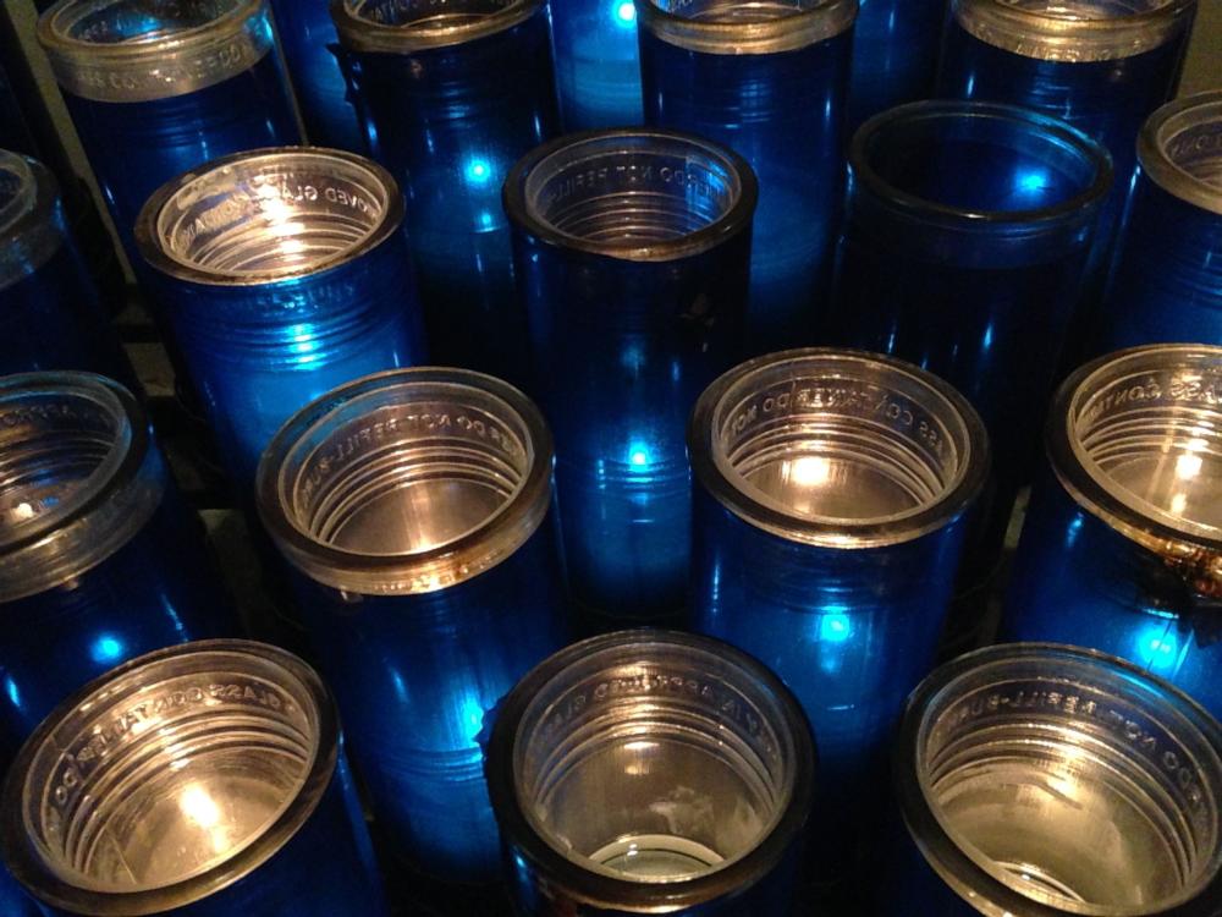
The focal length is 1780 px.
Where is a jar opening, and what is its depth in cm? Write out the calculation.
Pixel: (170, 769)
Endpoints: (33, 843), (319, 691)
Span in pixels = sqrt((319 - 33)**2 + (843 - 691)**2) = 324 px
Real span ~ 7.7 cm
Depth = focal length * real span / span in pixels = 1780 * 7.7 / 324 = 42.3 cm
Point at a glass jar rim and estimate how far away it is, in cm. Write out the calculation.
Pixel: (422, 560)
Endpoints: (260, 514), (551, 472)
Span in pixels = sqrt((551 - 260)**2 + (514 - 472)**2) = 294 px
Real span ~ 7.0 cm
Depth = focal length * real span / span in pixels = 1780 * 7.0 / 294 = 42.4 cm
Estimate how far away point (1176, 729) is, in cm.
39.7
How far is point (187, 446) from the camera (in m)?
0.638
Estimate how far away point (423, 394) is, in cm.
46.6
